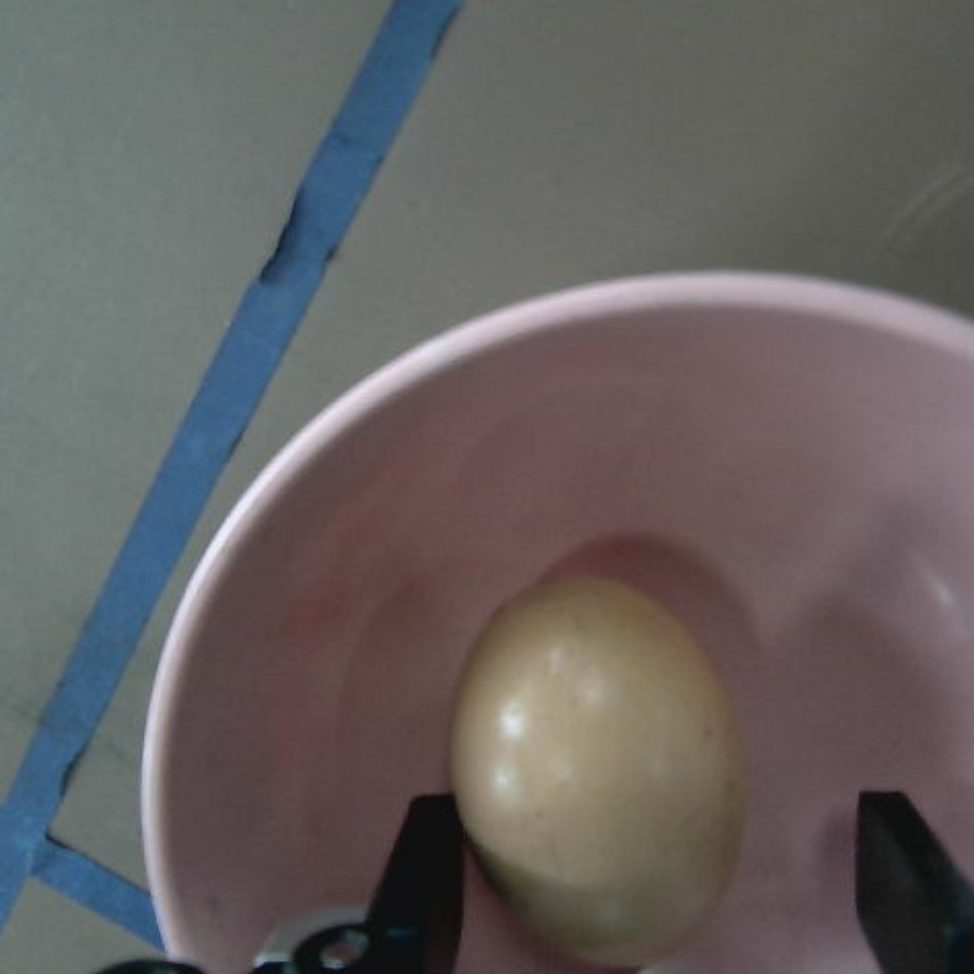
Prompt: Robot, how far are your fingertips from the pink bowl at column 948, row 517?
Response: 74 mm

